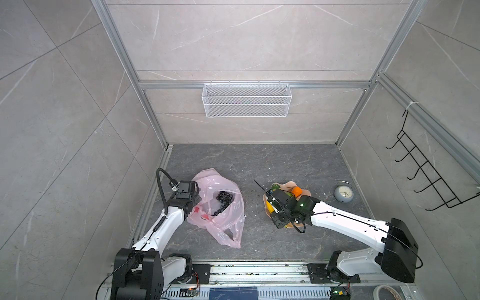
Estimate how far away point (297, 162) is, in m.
1.133
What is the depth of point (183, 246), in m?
0.824
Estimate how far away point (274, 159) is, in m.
1.146
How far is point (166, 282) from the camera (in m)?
0.524
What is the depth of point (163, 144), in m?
1.233
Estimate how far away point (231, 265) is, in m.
0.783
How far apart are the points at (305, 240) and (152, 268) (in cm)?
66.7
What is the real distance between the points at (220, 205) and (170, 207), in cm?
36.6
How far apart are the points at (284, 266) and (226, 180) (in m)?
0.453
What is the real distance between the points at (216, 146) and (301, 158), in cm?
55.7
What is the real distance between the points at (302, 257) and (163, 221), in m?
0.609
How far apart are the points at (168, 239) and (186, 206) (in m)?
0.130
